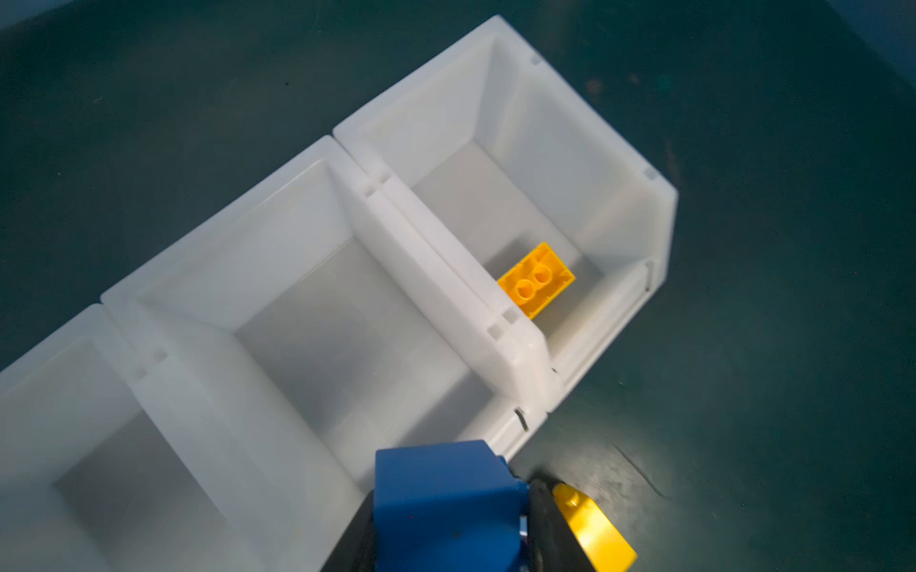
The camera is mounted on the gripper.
- length (the white container at x=494, y=158): 0.18 m
